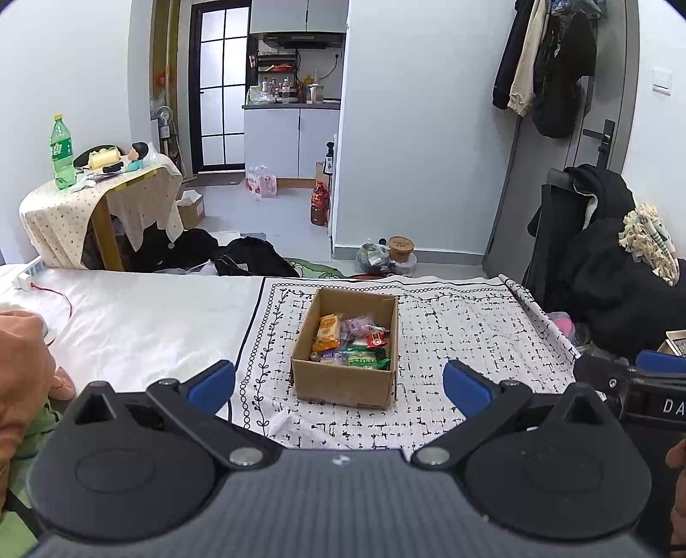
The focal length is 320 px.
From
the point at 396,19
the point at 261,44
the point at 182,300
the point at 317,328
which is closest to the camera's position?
the point at 317,328

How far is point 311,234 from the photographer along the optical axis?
204.8cm

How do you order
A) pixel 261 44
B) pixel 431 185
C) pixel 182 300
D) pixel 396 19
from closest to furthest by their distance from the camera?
pixel 182 300 < pixel 396 19 < pixel 431 185 < pixel 261 44

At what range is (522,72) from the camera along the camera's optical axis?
981 mm

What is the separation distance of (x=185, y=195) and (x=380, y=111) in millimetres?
1486

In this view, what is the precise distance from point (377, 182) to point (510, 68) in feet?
3.029

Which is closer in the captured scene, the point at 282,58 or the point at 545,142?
the point at 545,142

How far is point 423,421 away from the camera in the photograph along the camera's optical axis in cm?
47.2

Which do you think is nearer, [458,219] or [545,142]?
[545,142]

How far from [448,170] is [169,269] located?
1538 millimetres

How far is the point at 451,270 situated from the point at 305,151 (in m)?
1.663

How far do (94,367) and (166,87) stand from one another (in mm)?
3221

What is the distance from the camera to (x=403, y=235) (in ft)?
5.816

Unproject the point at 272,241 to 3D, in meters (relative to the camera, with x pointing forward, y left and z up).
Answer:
(1.952, 0.424, 0.279)

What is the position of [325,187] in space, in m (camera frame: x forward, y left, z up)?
(2.019, 0.096, 0.643)

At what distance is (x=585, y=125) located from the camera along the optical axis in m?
0.865

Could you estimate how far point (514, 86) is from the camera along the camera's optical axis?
1038 millimetres

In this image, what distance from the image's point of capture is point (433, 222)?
5.664 feet

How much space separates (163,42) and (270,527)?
3763 millimetres

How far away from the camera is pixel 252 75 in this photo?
255.3 centimetres

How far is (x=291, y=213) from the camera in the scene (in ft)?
7.637

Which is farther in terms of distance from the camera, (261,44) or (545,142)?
(261,44)

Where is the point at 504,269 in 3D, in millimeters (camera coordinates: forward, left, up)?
(1615, -920, 91)
